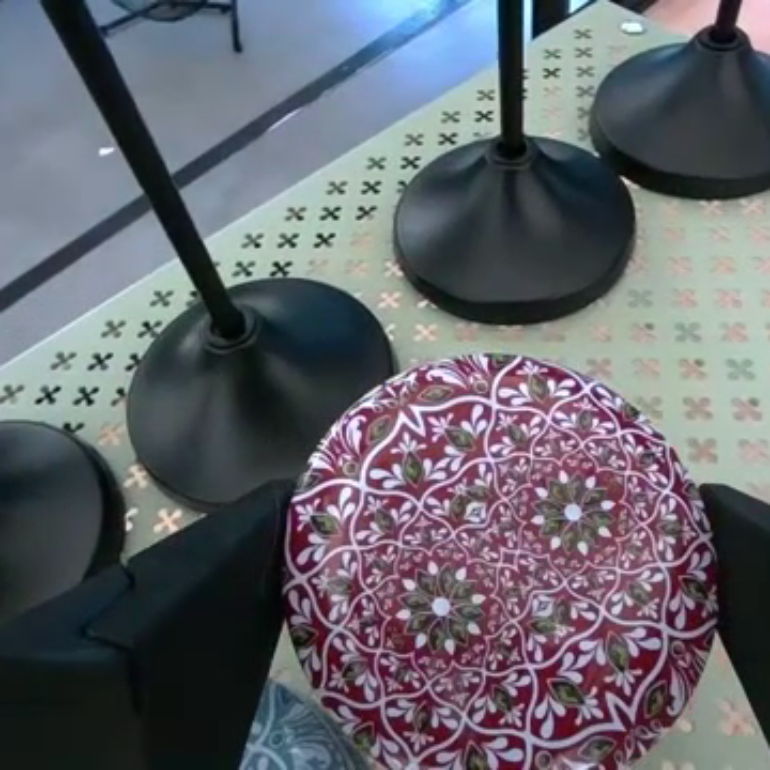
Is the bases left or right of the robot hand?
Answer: Right.
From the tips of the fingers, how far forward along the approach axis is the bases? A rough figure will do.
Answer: Approximately 9 cm.
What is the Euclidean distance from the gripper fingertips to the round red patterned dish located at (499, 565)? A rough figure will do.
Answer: Approximately 2 cm.
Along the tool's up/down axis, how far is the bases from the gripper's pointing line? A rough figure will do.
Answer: Up by 4 cm.
